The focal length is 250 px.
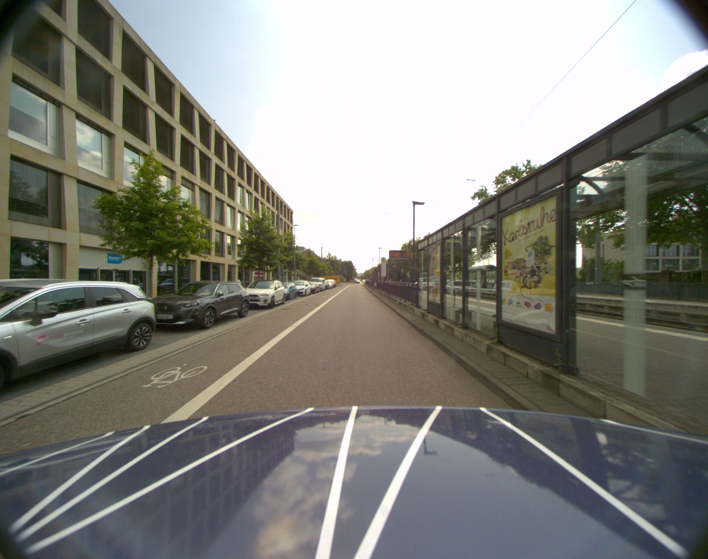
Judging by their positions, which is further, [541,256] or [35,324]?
[35,324]

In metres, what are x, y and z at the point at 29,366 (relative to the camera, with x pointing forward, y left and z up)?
(3.70, 4.85, -1.26)

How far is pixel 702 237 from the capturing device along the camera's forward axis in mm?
18933

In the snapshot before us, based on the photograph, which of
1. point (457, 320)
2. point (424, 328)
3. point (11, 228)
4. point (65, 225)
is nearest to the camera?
point (457, 320)

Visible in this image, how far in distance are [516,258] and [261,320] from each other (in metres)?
10.0

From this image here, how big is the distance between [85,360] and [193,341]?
2.68 m

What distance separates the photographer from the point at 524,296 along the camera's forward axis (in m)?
3.54

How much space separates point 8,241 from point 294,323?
13.5m

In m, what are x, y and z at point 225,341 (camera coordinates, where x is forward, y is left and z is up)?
(7.33, 3.83, -1.73)

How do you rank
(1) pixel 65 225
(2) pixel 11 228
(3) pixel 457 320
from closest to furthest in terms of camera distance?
(3) pixel 457 320 → (2) pixel 11 228 → (1) pixel 65 225

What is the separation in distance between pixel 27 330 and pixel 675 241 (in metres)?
38.9

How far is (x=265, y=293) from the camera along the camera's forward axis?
13.8 m

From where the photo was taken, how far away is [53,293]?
422cm

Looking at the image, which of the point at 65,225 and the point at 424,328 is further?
the point at 65,225

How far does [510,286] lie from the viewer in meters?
3.86

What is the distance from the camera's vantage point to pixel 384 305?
15272 millimetres

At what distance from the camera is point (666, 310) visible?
10528mm

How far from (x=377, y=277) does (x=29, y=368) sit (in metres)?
26.6

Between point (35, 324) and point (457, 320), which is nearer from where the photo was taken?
point (35, 324)

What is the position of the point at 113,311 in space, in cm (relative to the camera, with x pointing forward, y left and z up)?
(507, 493, -61)

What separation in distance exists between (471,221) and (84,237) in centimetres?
1997

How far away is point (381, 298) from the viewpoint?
19180 millimetres

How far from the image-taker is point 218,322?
10.1 meters
